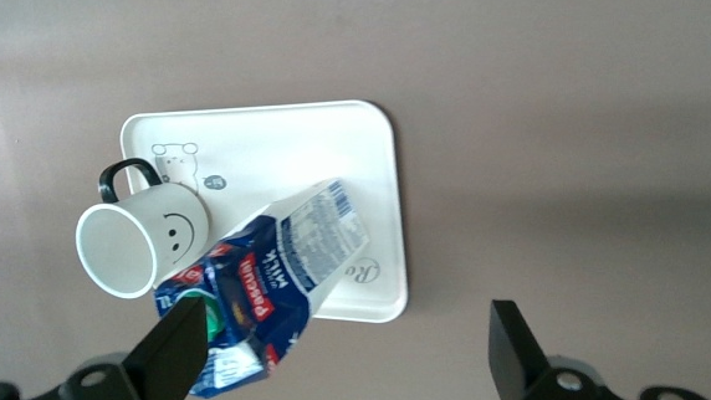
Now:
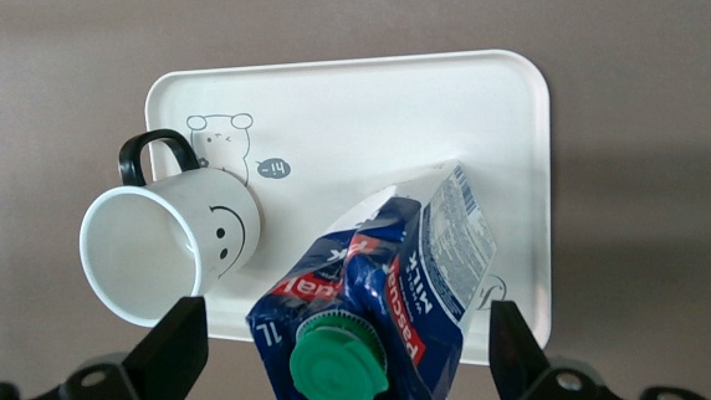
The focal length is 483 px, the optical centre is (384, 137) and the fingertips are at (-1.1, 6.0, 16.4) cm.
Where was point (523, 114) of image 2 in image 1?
[380, 145]
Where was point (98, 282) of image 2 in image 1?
[92, 270]
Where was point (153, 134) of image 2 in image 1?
[125, 162]
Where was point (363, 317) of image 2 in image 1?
[208, 292]
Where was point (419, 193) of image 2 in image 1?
[282, 209]
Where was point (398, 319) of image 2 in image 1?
[251, 292]
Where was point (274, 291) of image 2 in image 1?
[172, 277]
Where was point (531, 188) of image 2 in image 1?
[388, 196]
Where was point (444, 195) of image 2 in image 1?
[312, 207]
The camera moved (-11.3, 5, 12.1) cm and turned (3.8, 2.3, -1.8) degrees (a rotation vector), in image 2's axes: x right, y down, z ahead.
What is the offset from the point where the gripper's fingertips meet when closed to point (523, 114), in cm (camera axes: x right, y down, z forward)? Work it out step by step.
In image 1: (380, 145)
Lens distortion: small
With the camera's turn undone = (380, 145) rotated by (-3.8, -2.3, 1.8) degrees = (360, 177)
Shift in x = 360 - 523 = -163 px
Pixels from centre = 360 - 384 = -24 px
Depth = (focal length × move right - pixels from centre × move ahead) / shift = (483 × (-11.3) - (-24) × 12.1) / (-163) = (-5457.9 - (-290.4)) / (-163) = -5167.5 / (-163) = 31.7 cm
Right of the camera = (x - centre x) × depth / focal length = (523 - 384) × 31.7 / 483 = 9.1 cm
Down from the camera = (y - centre y) × depth / focal length = (114 - 137) × 31.7 / 483 = -1.5 cm
Offset = (right, down, depth) - fingertips = (9.1, -1.5, 31.7) - (-1.1, 6.0, 16.4) = (10.2, -7.5, 15.3) cm
Between the fingers? no
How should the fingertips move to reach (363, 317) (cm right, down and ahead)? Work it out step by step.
In image 1: (208, 292)
Lens distortion: small
With the camera's turn undone = (208, 292) rotated by (-3.8, -2.3, 1.8) degrees = (176, 325)
Shift in x = 176 - 363 = -187 px
Pixels from centre = 176 - 384 = -208 px
Depth = (focal length × move right - pixels from centre × move ahead) / shift = (483 × (-11.3) - (-208) × 12.1) / (-187) = (-5457.9 - (-2516.8)) / (-187) = -2941.1 / (-187) = 15.7 cm
Right of the camera = (x - centre x) × depth / focal length = (363 - 384) × 15.7 / 483 = -0.7 cm
Down from the camera = (y - centre y) × depth / focal length = (317 - 137) × 15.7 / 483 = 5.9 cm
Offset = (right, down, depth) - fingertips = (-0.7, 5.9, 15.7) - (-1.1, 6.0, 16.4) = (0.4, -0.1, -0.7) cm
Between the fingers? yes
